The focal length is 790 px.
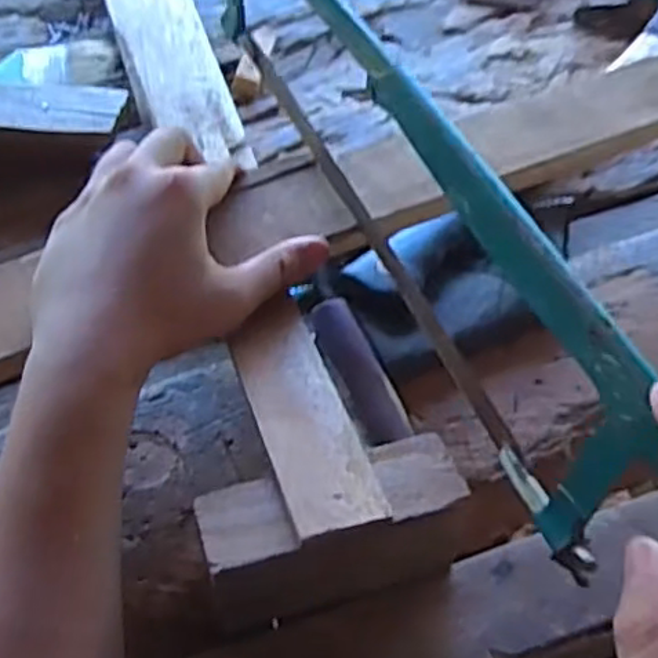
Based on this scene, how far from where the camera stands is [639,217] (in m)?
0.53

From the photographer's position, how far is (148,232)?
356 millimetres

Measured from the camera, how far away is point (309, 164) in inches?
17.76

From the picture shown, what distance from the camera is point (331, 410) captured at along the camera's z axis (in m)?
0.36

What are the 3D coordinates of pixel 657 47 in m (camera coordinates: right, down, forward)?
(0.207, -0.179, 0.580)

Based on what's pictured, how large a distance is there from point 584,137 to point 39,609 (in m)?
0.37

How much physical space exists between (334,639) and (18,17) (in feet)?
1.69

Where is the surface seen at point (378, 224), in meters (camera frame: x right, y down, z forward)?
(0.023, -0.051, 0.415)

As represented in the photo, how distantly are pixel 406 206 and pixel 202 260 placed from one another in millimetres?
120

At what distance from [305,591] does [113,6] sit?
424mm

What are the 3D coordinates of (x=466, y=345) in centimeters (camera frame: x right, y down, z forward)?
(7.4, 1.1, 45.8)

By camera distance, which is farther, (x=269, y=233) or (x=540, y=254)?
(x=269, y=233)

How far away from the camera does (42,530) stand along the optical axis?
1.007 ft

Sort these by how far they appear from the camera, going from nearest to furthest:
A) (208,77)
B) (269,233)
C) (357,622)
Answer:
(357,622) → (269,233) → (208,77)

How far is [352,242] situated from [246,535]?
169 mm

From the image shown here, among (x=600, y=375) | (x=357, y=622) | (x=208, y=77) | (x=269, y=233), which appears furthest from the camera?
(x=208, y=77)

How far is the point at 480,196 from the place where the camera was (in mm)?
305

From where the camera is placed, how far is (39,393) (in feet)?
1.07

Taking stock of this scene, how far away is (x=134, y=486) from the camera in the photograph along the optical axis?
41.0 cm

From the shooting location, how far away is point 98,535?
0.33m

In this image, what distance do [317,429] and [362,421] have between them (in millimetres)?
80

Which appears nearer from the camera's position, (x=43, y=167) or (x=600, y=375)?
(x=600, y=375)

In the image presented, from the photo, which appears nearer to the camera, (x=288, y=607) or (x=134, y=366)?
(x=134, y=366)
